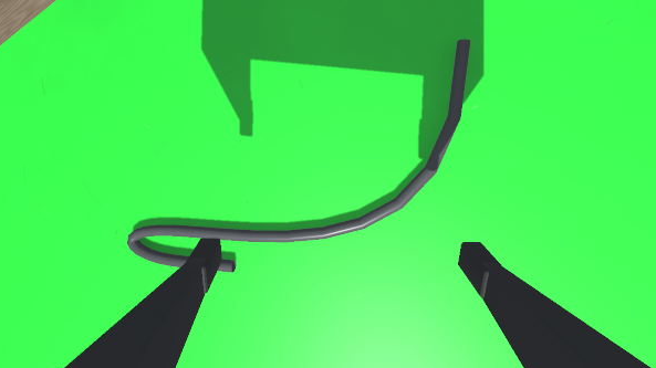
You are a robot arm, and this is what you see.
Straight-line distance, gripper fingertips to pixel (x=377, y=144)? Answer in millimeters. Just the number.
69
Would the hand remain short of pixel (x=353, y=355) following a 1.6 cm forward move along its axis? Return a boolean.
True
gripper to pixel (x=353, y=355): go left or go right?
right
